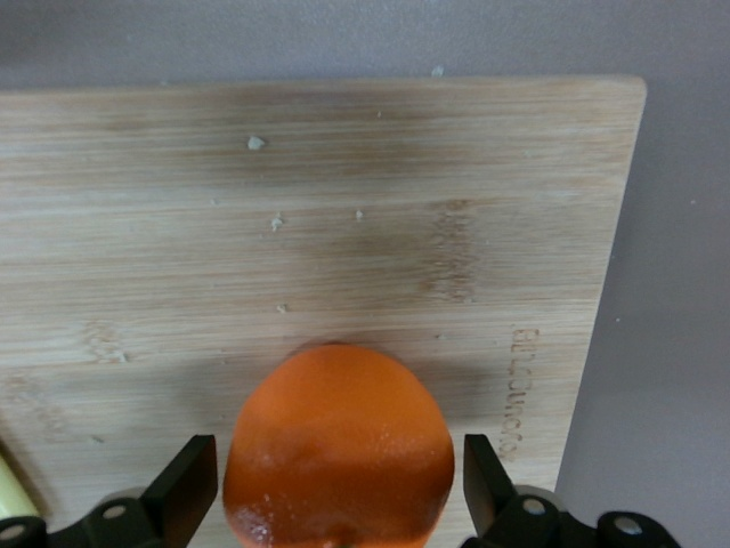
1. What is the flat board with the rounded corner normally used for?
Cutting and preparing food
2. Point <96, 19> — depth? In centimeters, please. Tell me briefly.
The estimated depth of point <96, 19> from the camera is 12.4 centimeters.
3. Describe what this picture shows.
A round, shiny orange object sits between two black gripper fingers on a light wooden cutting board with small crumbs on it, which rests on a grey surface.
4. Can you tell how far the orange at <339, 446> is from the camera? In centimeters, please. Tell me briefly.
The orange at <339, 446> has a depth from the camera of 12.2 centimeters.
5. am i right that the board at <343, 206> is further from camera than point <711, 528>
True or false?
False.
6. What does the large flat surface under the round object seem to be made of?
Wood, probably bamboo
